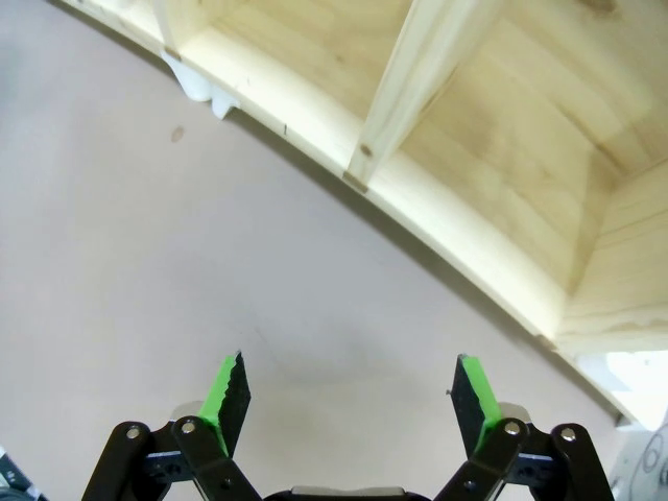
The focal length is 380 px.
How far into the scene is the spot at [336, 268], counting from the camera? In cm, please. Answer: 31 cm
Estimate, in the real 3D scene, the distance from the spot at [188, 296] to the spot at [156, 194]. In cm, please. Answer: 10 cm
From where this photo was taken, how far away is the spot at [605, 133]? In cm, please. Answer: 26 cm
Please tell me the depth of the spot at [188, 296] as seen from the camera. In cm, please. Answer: 29 cm
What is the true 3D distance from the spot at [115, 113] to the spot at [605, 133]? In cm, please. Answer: 46 cm
